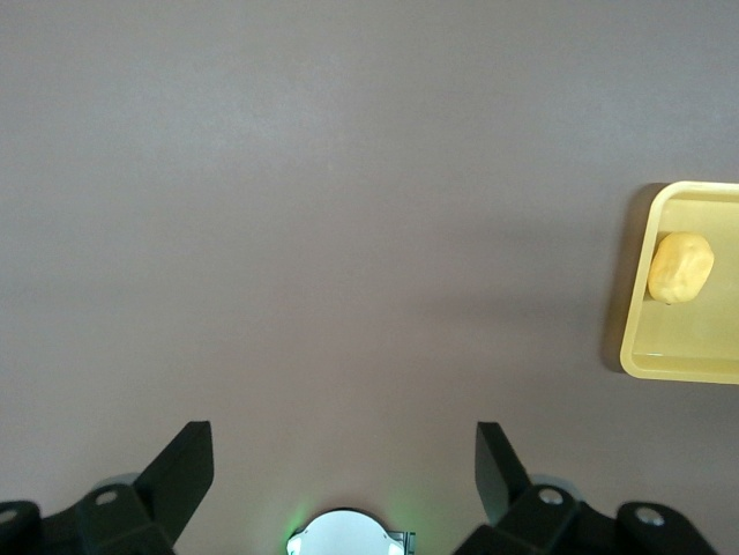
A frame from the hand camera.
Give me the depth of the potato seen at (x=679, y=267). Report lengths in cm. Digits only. 53.2
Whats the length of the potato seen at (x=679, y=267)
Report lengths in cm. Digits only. 8.8
